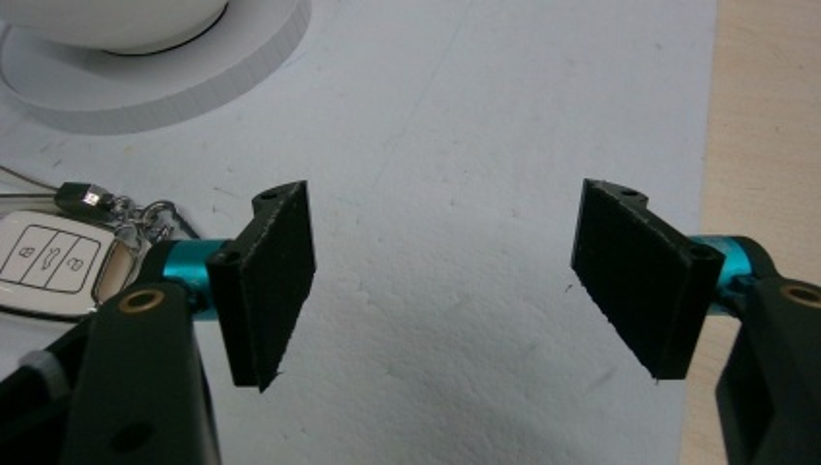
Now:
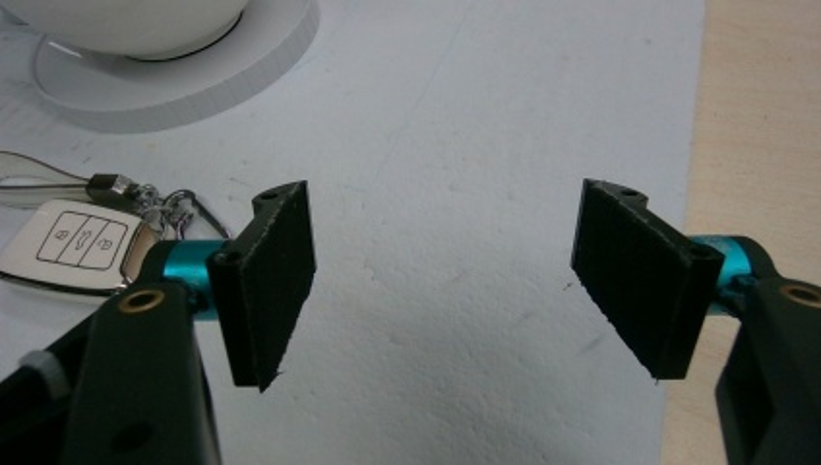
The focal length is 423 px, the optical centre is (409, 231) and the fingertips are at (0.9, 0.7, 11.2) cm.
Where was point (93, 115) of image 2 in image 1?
[64, 114]
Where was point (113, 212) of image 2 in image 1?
[84, 226]
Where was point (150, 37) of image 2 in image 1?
[127, 31]
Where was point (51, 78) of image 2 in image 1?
[18, 72]
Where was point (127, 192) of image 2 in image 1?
[101, 204]
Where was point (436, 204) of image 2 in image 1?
[436, 221]
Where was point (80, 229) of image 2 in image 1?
[47, 246]
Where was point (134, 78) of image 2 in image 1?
[110, 74]
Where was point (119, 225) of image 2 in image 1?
[91, 242]
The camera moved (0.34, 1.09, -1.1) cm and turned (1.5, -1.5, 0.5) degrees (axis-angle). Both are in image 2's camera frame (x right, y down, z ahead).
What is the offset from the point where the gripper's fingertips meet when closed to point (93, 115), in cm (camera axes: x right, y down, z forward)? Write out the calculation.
Same point in image 1: (64, 114)
Lens distortion: small
Without the rotation = (64, 114) rotated by (-1.5, 1.5, -0.5) degrees = (83, 131)
Disparity in y = 131 - 115 = 16 px
Pixels from centre = 131 - 231 = -100 px
Depth = (focal length * move down - pixels from centre * move ahead) / disparity = (423 * 1.09 - (-100) * (-1.1)) / 16 = (461.07 - 110) / 16 = 351.07 / 16 = 21.9 cm
Right of the camera: about -16.6 cm
Down from the camera: about -6.1 cm
Offset = (right, down, depth) - fingertips = (-16.6, -6.1, 21.9) - (0.9, 0.7, 11.2) = (-17.5, -6.8, 10.7) cm
Between the fingers? no
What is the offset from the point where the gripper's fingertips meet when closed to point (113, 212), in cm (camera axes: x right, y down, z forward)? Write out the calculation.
Same point in image 1: (84, 226)
Lens distortion: small
Without the rotation = (84, 226) rotated by (-1.5, 1.5, -0.5) degrees = (101, 240)
Disparity in y = 240 - 212 = 28 px
Pixels from centre = 240 - 231 = 9 px
Depth = (focal length * move down - pixels from centre * move ahead) / disparity = (423 * 1.09 - 9 * (-1.1)) / 28 = (461.07 - (-9.9)) / 28 = 470.97 / 28 = 16.8 cm
Right of the camera: about -11.9 cm
Down from the camera: about -0.8 cm
Offset = (right, down, depth) - fingertips = (-11.9, -0.8, 16.8) - (0.9, 0.7, 11.2) = (-12.8, -1.5, 5.6) cm
Between the fingers? no
